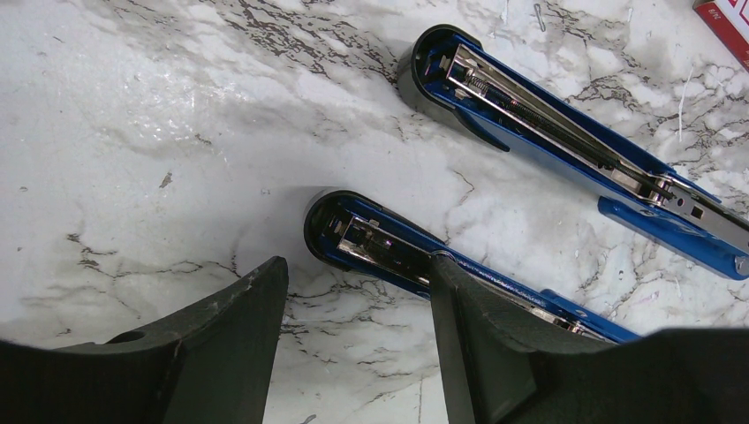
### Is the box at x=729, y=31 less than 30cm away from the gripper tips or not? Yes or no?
Yes

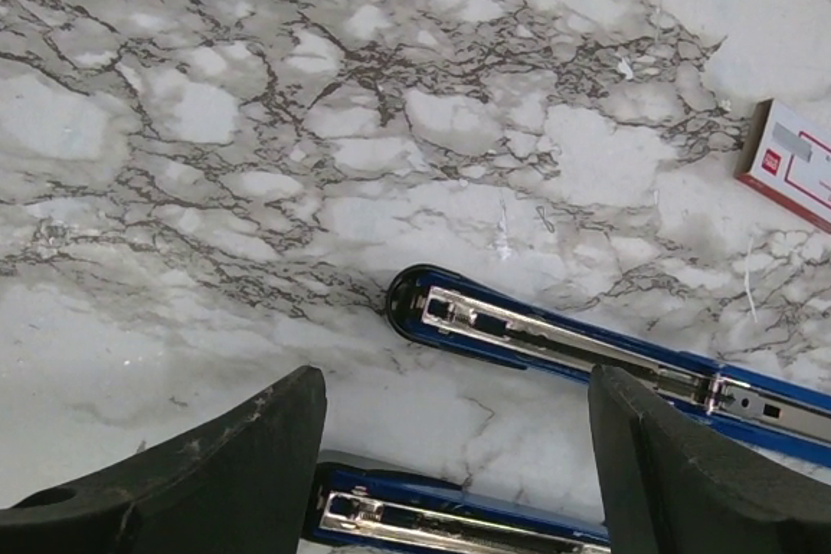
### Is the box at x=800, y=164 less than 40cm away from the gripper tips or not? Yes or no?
Yes

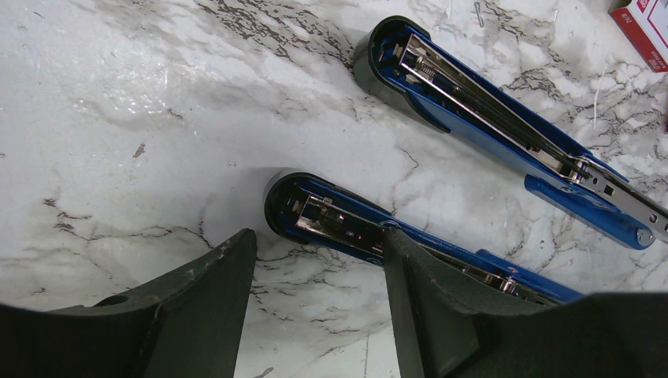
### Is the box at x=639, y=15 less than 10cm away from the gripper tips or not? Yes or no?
No

